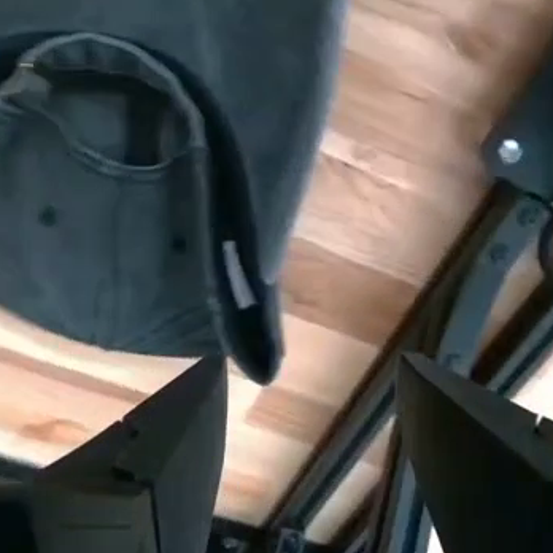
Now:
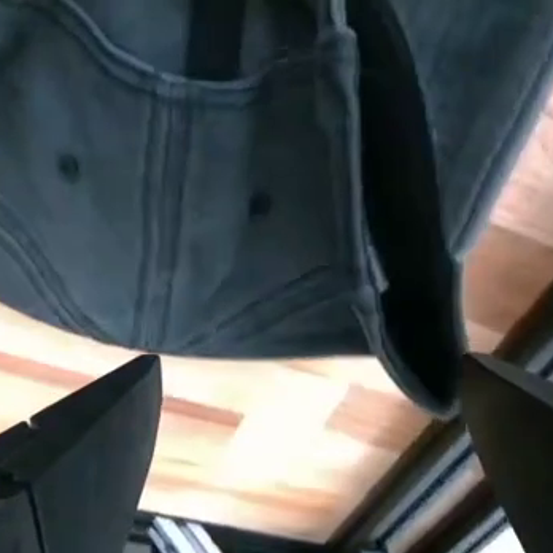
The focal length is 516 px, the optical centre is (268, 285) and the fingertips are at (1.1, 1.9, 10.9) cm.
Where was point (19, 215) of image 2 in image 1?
[16, 247]
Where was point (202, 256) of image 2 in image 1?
[139, 280]
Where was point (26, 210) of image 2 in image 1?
[20, 244]
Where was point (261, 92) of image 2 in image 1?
[171, 172]
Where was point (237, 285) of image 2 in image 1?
[165, 301]
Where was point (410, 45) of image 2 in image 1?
[241, 152]
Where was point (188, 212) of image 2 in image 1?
[123, 249]
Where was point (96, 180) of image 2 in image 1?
[65, 225]
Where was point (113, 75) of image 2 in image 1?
[72, 157]
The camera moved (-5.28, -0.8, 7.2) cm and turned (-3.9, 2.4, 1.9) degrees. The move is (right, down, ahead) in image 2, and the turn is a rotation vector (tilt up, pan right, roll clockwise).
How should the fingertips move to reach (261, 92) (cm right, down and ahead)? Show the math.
Match in image 1: (171, 172)
Lens distortion: small
Without the rotation = (171, 172) rotated by (3.9, -2.4, -1.9) degrees = (142, 137)
Disparity in x = 142 - 261 = -119 px
Pixels from centre = 142 - 268 = -126 px
Depth = (focal length · move right - pixels from centre · move ahead) / disparity = (516 · (-5.28) - (-126) · 7.2) / (-119) = (-2724.48 - (-907.2)) / (-119) = -1817.28 / (-119) = 15.3 cm
Right of the camera = (x - centre x) · depth / focal length = (261 - 268) · 15.3 / 516 = -0.2 cm
Down from the camera = (y - centre y) · depth / focal length = (92 - 285) · 15.3 / 516 = -5.7 cm
Offset = (right, down, depth) - fingertips = (-0.2, -5.7, 15.3) - (1.1, 1.9, 10.9) = (-1.3, -7.6, 4.4) cm
Between the fingers? no
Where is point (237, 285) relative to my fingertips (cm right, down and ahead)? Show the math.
Match in image 1: (165, 301)
Lens distortion: small
Without the rotation = (165, 301) rotated by (3.9, -2.4, -1.9) degrees = (142, 270)
Disparity in x = 142 - 237 = -95 px
Pixels from centre = 142 - 268 = -126 px
Depth = (focal length · move right - pixels from centre · move ahead) / disparity = (516 · (-5.28) - (-126) · 7.2) / (-95) = (-2724.48 - (-907.2)) / (-95) = -1817.28 / (-95) = 19.1 cm
Right of the camera = (x - centre x) · depth / focal length = (237 - 268) · 19.1 / 516 = -1.1 cm
Down from the camera = (y - centre y) · depth / focal length = (285 - 285) · 19.1 / 516 = 0.0 cm
Offset = (right, down, depth) - fingertips = (-1.1, 0.0, 19.1) - (1.1, 1.9, 10.9) = (-2.2, -1.9, 8.2) cm
Between the fingers? no
